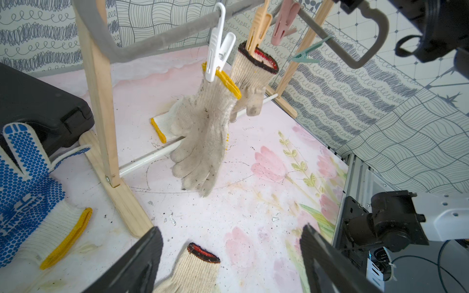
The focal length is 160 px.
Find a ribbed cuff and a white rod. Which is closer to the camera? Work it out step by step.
Ribbed cuff: at (46, 246), depth ≈ 21.9 cm
White rod: at (155, 155), depth ≈ 32.7 cm
Compare the depths: 21.9 < 32.7
Closer: ribbed cuff
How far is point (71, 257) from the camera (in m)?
0.228
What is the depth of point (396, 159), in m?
0.548
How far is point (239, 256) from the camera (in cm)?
30.1
